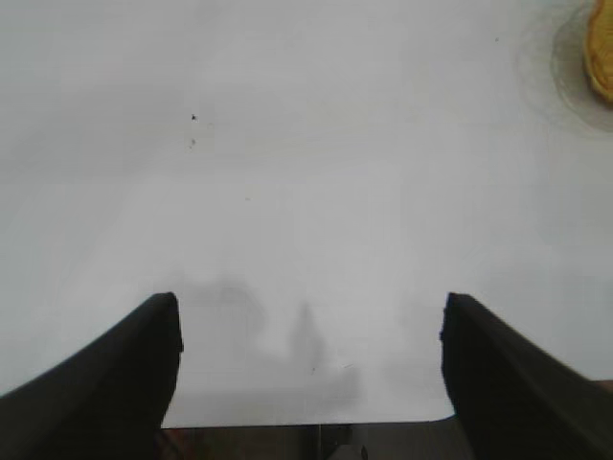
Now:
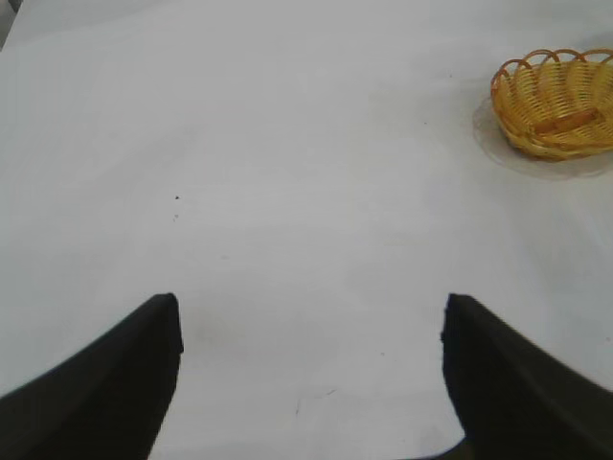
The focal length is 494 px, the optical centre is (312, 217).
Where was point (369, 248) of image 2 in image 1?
[402, 205]
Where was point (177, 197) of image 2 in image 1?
[194, 118]
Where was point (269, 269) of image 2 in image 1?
[293, 219]
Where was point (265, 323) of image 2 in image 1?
[285, 280]
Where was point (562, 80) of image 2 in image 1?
out of view
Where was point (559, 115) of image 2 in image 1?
out of view
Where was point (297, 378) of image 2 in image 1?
[312, 340]
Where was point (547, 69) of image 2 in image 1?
out of view
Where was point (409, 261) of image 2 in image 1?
[443, 225]
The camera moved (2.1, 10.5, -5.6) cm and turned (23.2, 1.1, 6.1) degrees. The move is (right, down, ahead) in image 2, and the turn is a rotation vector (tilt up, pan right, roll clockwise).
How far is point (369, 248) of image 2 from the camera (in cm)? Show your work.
Same point in image 1: (402, 205)
Lens distortion: small
Without the rotation = (402, 205) rotated by (-23.2, -1.1, -6.1) degrees = (408, 404)
Shift in y = 404 - 248 = 156 px
Pixels from centre = 404 - 217 = 187 px
Depth = (focal length * move down - pixels from centre * move ahead) / shift = (494 * 10.5 - 187 * (-5.6)) / 156 = (5187 - (-1047.2)) / 156 = 6234.2 / 156 = 40.0 cm
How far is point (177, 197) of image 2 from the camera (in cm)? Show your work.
Same point in image 1: (194, 118)
Lens distortion: small
Without the rotation = (194, 118) rotated by (-23.2, -1.1, -6.1) degrees = (184, 334)
Shift in y = 334 - 197 = 137 px
Pixels from centre = 334 - 217 = 117 px
Depth = (focal length * move down - pixels from centre * move ahead) / shift = (494 * 10.5 - 117 * (-5.6)) / 137 = (5187 - (-655.2)) / 137 = 5842.2 / 137 = 42.6 cm
